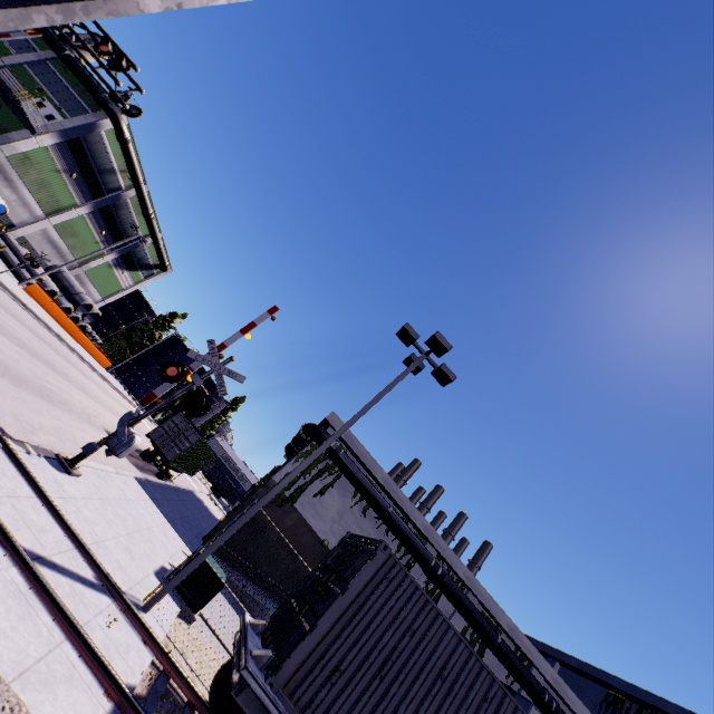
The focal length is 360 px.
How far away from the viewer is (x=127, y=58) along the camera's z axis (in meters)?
12.8

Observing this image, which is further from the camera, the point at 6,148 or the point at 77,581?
the point at 6,148

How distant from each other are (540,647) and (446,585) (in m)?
22.4

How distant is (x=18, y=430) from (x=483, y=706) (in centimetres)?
1201

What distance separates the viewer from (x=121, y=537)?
30.8 ft

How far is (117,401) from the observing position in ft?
117

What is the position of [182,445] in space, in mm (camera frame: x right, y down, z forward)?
(-10584, 5376, 21641)

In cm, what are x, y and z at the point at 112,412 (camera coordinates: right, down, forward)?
(-1828, 412, 2666)

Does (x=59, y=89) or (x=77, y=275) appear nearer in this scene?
(x=59, y=89)

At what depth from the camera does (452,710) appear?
5852 mm

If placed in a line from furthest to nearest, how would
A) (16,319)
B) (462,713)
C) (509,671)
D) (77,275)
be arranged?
(77,275) > (509,671) > (16,319) > (462,713)

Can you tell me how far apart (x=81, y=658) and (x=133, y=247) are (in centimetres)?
5041

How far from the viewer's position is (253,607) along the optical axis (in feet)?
56.6

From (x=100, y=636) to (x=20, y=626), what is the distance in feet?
5.55

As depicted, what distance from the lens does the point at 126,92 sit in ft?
43.4

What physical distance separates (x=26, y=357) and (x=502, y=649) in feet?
97.2

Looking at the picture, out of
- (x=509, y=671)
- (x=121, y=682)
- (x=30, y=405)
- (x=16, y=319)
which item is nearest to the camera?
(x=121, y=682)

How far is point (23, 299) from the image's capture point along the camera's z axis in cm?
2495

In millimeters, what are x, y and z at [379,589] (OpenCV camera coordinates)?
(396, 4024, 6176)

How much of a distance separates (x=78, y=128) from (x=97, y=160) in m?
3.66

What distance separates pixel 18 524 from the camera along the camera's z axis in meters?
5.76

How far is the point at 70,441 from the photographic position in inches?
493

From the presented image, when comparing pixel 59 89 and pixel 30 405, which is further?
pixel 59 89
